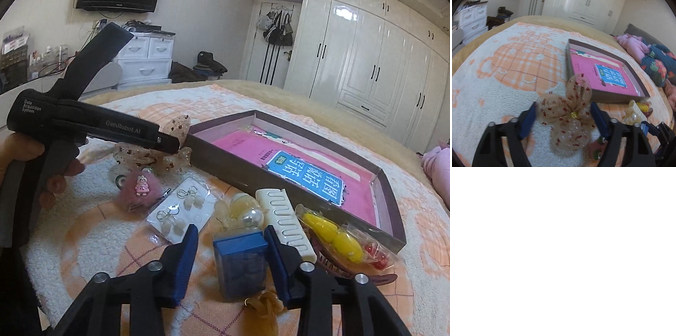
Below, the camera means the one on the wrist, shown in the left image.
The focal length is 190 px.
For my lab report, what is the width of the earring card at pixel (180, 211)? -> Close to 41 mm.
